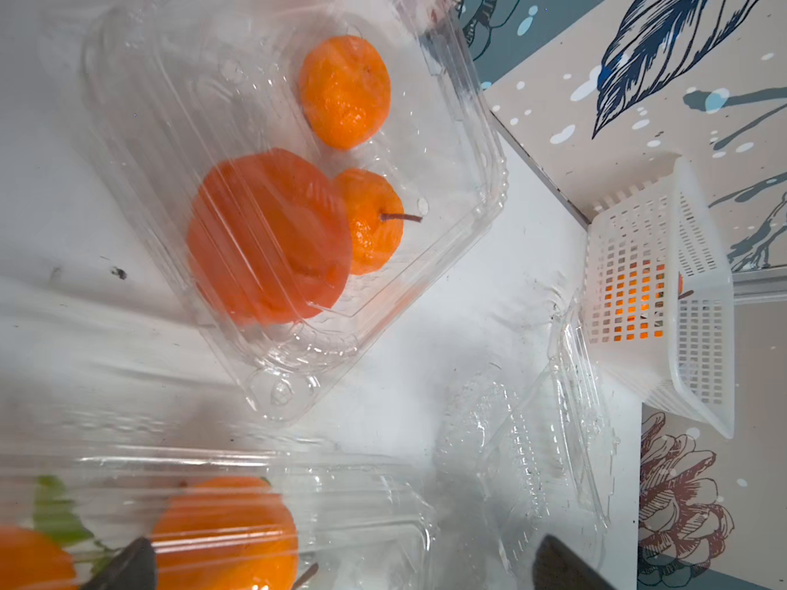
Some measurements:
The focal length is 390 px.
**Tell me if the large orange at x=271, y=249 would slide into a 1 inch opening without touching the sides.
A: No
B: Yes**
A: No

**distance from camera to the large orange at x=271, y=249?
A: 6.2 inches
B: 3.7 inches**
A: 6.2 inches

**Which sits closer to the camera, the container at x=209, y=75 or the white perforated basket, in this frame?
A: the container
B: the white perforated basket**
A: the container

